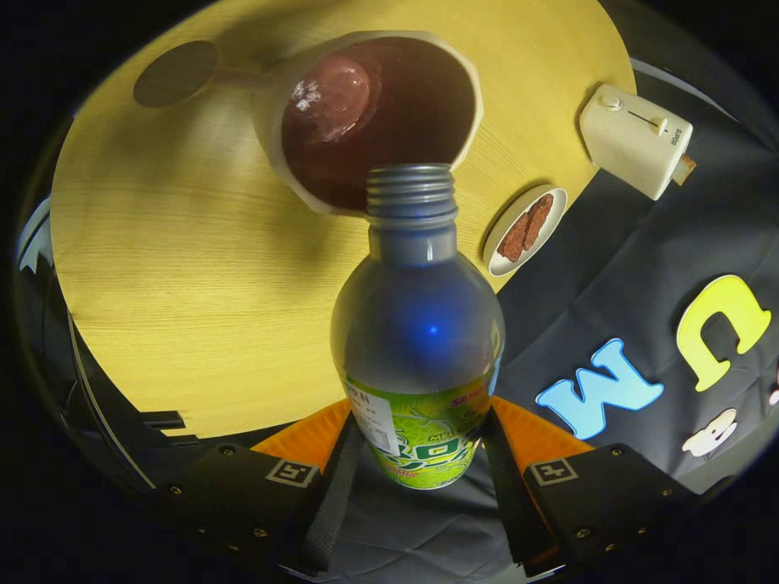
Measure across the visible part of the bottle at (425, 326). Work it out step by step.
Actual size ~ 5.8 cm
Endpoints: (330, 326), (504, 326)
Size in the image = 504 - 330 = 174 px
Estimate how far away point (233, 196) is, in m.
0.158
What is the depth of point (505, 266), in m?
0.493
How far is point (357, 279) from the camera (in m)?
0.087
